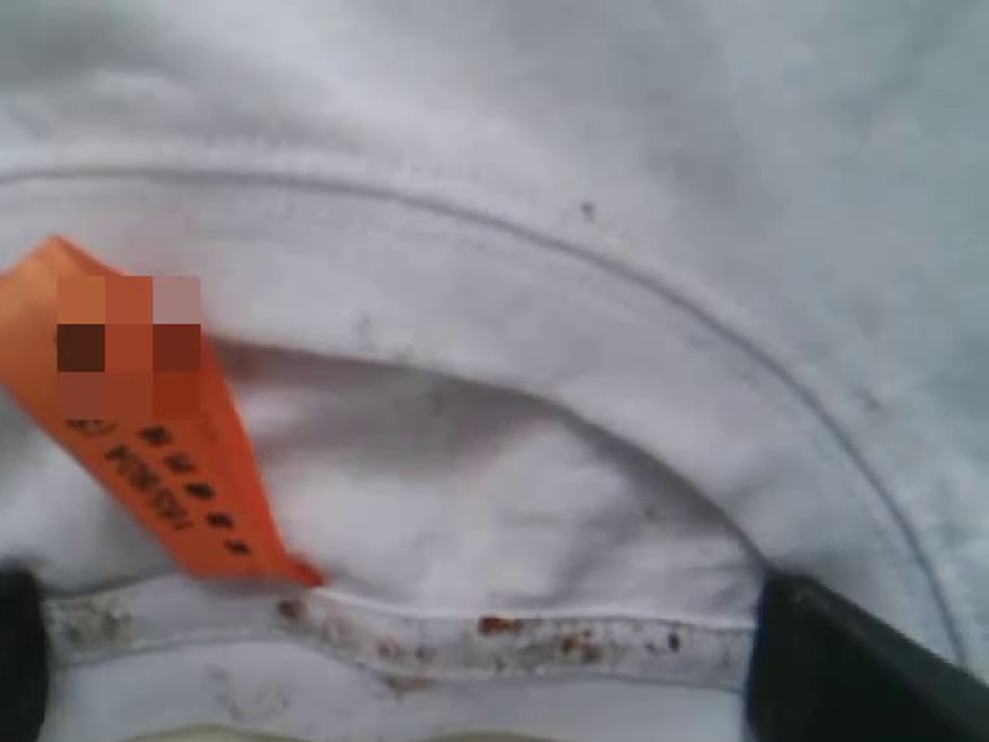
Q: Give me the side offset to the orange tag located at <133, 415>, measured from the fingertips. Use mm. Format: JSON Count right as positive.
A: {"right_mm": -30}
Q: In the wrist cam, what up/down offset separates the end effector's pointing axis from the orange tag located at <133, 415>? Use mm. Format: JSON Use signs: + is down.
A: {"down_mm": -36}
